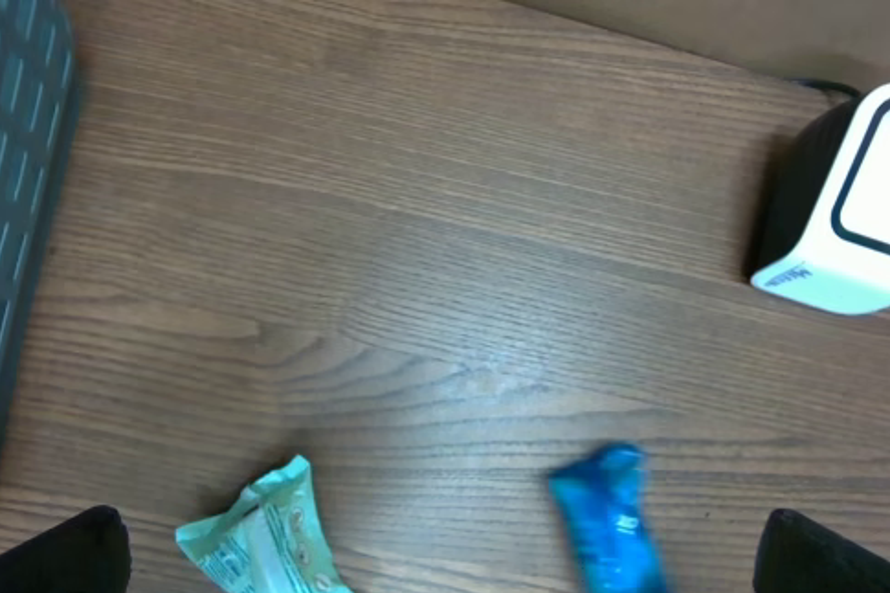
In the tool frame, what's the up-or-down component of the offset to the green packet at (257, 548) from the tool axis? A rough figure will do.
down: 167 millimeters

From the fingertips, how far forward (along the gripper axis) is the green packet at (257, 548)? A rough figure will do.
around 160 millimeters

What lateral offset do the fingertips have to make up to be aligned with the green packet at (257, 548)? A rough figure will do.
left: 92 millimeters

